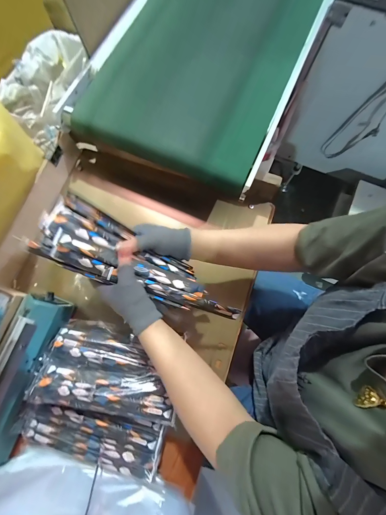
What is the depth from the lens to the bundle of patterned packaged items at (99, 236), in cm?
36.4
